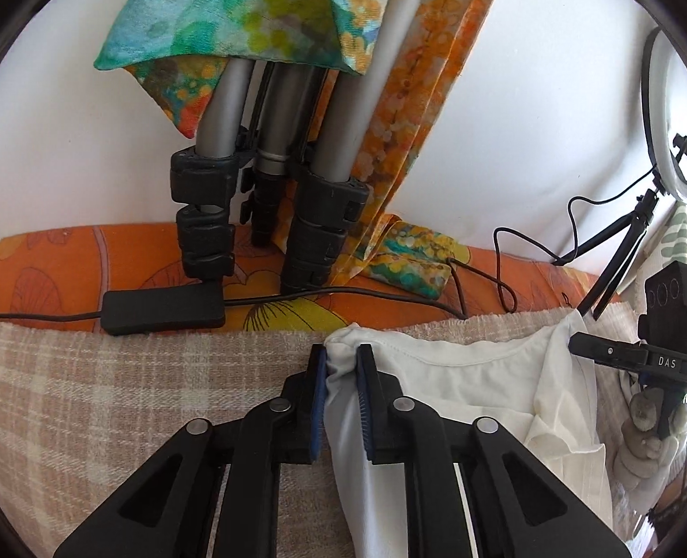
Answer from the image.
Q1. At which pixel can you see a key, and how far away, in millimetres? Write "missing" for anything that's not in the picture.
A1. missing

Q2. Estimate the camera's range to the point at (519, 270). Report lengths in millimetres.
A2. I'd estimate 255 mm.

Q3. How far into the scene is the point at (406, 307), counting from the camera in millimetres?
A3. Its depth is about 160 mm.

